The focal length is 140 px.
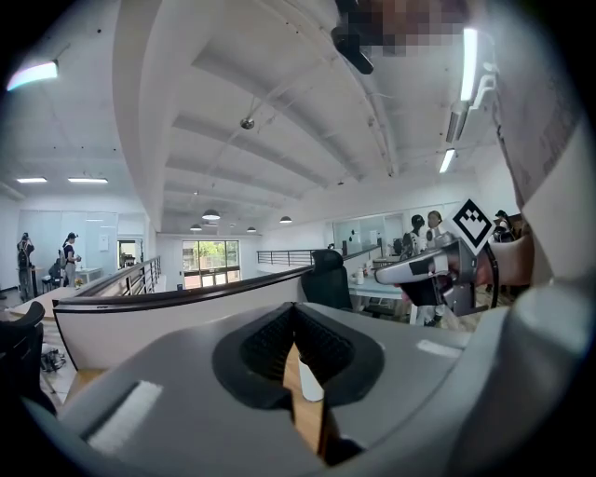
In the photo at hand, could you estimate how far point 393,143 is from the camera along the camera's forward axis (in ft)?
8.287

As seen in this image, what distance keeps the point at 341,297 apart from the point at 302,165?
4377 mm

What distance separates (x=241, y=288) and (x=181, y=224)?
6.664 metres

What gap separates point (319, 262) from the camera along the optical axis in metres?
1.048

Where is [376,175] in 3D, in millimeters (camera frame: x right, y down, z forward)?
(3072, -2213, 4504)

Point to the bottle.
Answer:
(309, 378)

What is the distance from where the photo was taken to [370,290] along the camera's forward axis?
3.849 ft

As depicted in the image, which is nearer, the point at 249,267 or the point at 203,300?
the point at 203,300

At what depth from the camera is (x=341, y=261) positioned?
118.0cm

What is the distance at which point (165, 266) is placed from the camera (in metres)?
4.676

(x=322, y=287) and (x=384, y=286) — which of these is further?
(x=384, y=286)

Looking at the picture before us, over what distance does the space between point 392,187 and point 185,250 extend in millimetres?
8568

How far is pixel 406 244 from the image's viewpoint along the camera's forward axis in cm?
133.8

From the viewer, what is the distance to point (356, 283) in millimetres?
1381

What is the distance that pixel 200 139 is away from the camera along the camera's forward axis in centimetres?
249.2

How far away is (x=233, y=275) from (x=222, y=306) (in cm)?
609.6

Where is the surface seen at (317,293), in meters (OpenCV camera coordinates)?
(0.173, 0.423, 0.977)

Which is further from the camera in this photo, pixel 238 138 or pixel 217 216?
pixel 217 216
